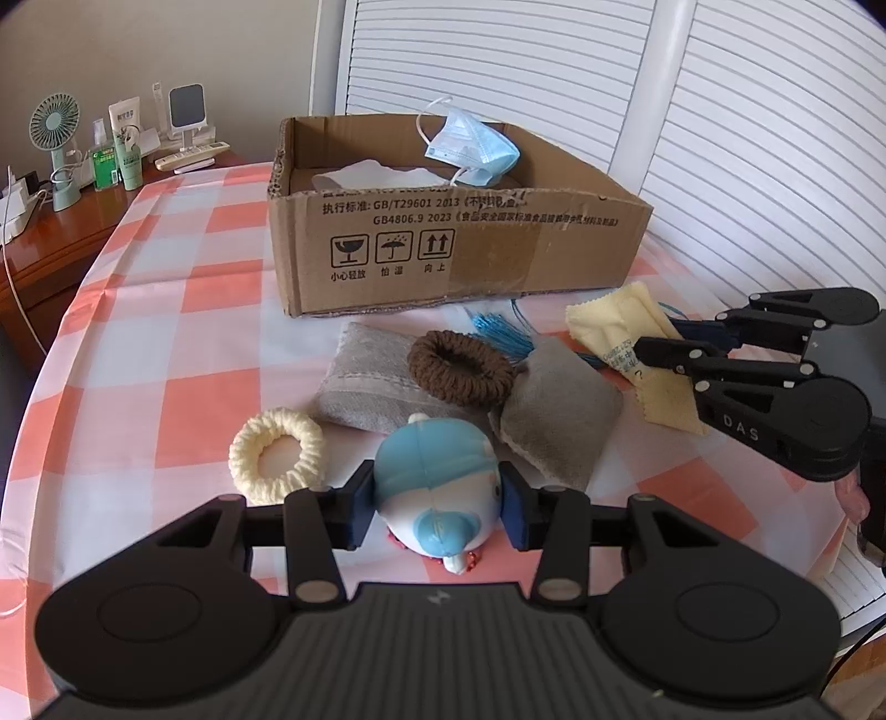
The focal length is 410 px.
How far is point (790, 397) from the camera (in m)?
0.121
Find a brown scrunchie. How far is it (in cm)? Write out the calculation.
Position in the image: (463, 366)
Edge pixels: (407, 354), (514, 385)
Apparent span = sqrt((514 - 407)**2 + (385 - 354)**2) = 111 px
Real span ~ 4.9 cm
Distance = focal length * real span / apparent span = 410 * 4.9 / 111 = 18.1 cm
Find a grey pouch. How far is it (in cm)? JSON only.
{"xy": [560, 410], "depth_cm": 18.2}
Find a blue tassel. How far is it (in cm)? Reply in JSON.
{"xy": [499, 327], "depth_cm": 24.3}
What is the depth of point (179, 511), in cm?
14.2
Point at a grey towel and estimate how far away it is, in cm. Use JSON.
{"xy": [366, 382], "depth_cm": 18.8}
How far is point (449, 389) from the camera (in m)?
0.175
